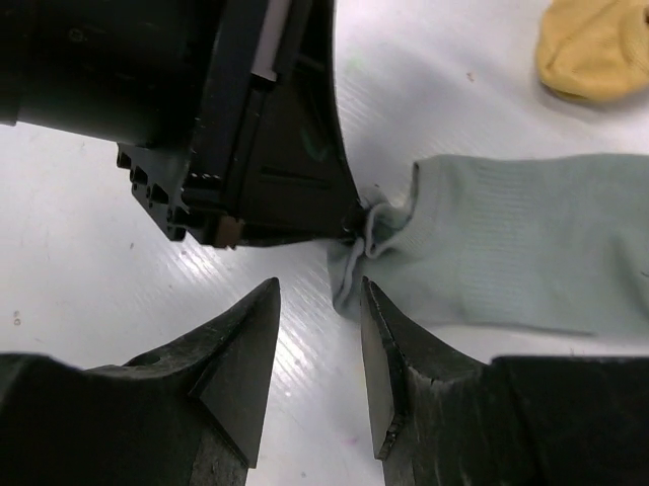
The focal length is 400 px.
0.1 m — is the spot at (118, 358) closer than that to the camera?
No
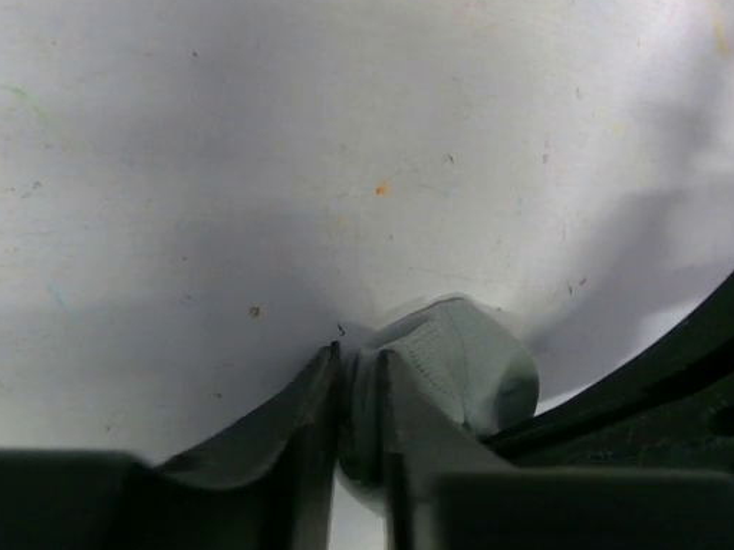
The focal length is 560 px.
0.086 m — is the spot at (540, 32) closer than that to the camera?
No
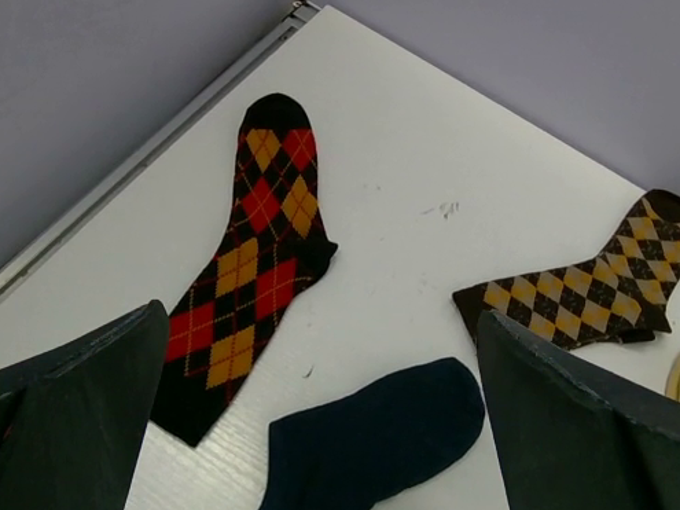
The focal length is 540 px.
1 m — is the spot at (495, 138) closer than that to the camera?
Yes
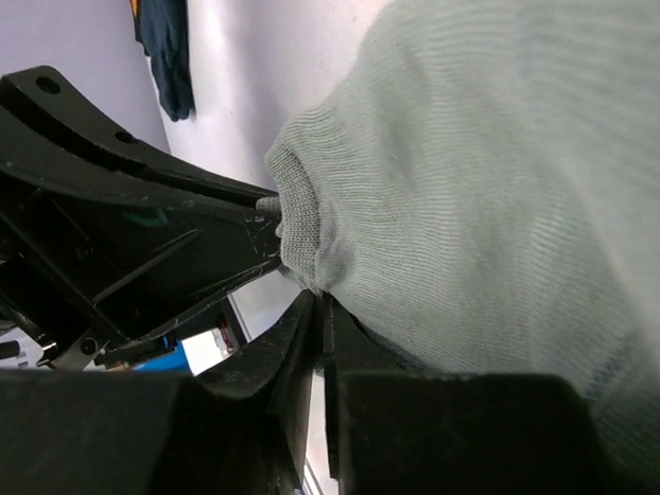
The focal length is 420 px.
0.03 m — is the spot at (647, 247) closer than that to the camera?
No
